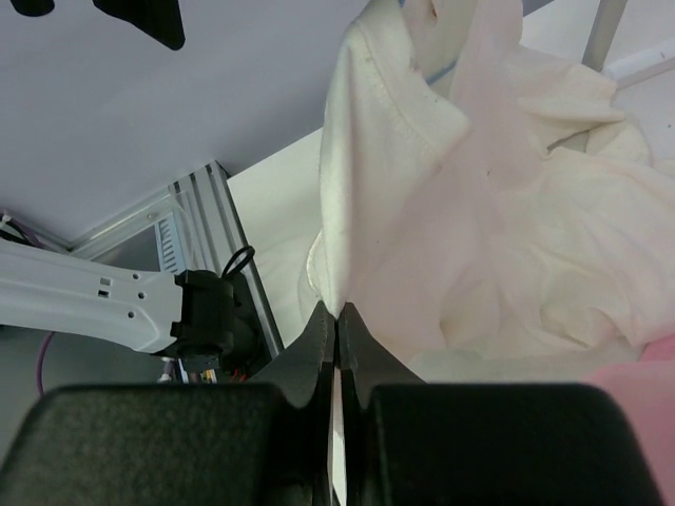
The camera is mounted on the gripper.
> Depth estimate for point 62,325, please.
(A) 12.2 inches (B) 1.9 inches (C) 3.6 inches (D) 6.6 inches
(A) 12.2 inches
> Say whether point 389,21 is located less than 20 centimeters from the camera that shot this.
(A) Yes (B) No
(A) Yes
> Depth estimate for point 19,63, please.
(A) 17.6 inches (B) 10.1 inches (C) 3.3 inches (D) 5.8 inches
(A) 17.6 inches
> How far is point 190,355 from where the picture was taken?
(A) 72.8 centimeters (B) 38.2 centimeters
(B) 38.2 centimeters
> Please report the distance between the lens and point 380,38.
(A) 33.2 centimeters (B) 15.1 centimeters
(B) 15.1 centimeters
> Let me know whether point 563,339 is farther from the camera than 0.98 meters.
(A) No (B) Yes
(A) No
